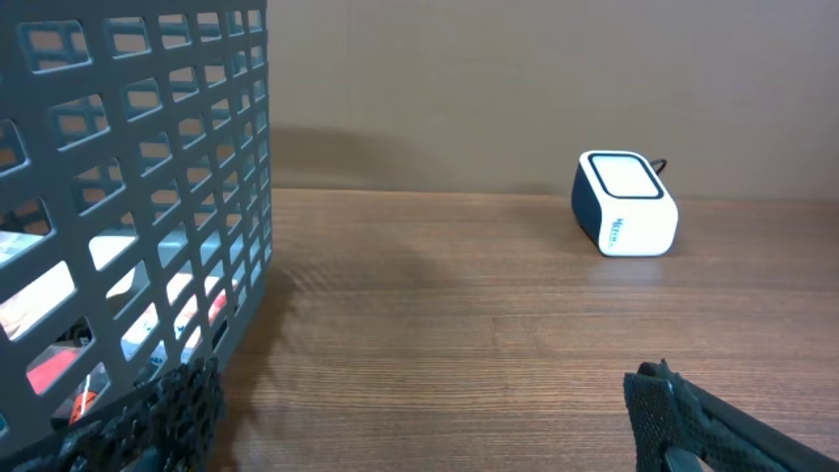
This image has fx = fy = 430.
the basket at (155, 283) forward offset from the fingertips along the tool axis: 3.8 inches.
the basket at (155, 283) left or right of hand: Left.
